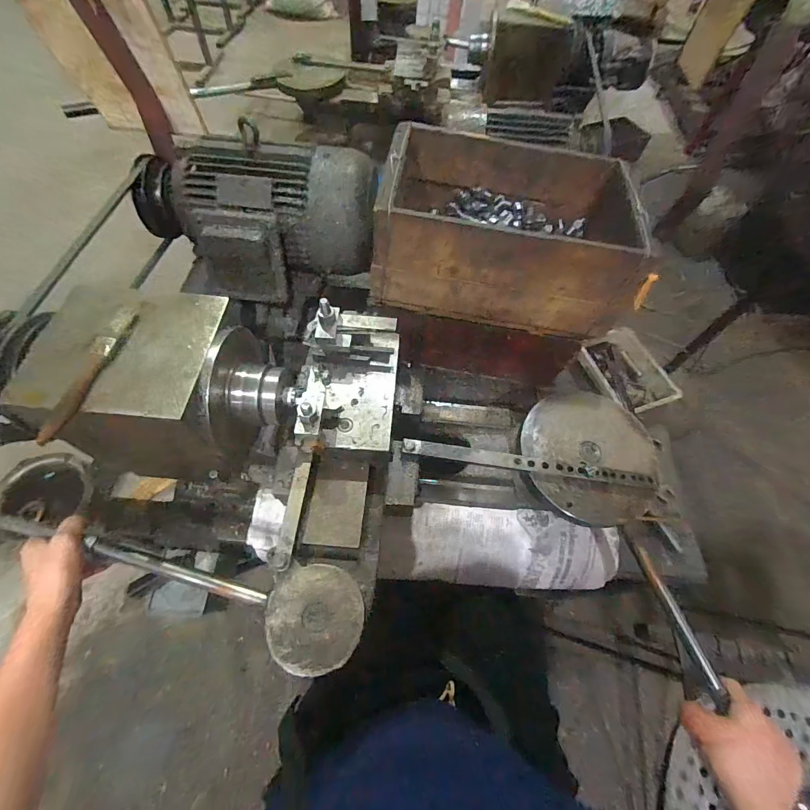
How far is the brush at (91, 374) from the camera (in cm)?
38.6
